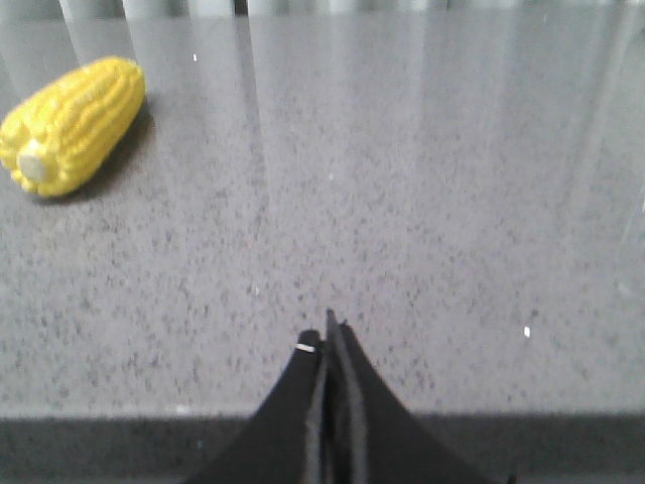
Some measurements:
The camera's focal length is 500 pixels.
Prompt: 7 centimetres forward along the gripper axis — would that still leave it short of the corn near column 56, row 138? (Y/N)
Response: Y.

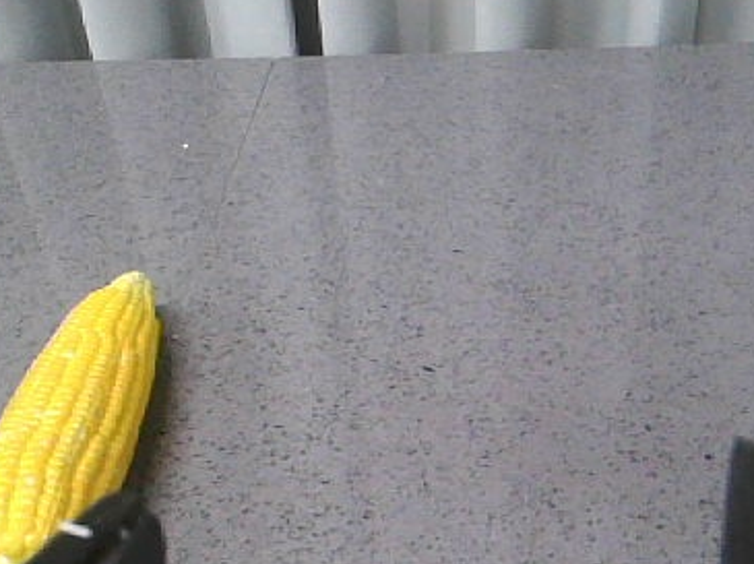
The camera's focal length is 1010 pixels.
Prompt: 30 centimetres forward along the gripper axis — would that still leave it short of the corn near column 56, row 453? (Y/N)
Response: N.

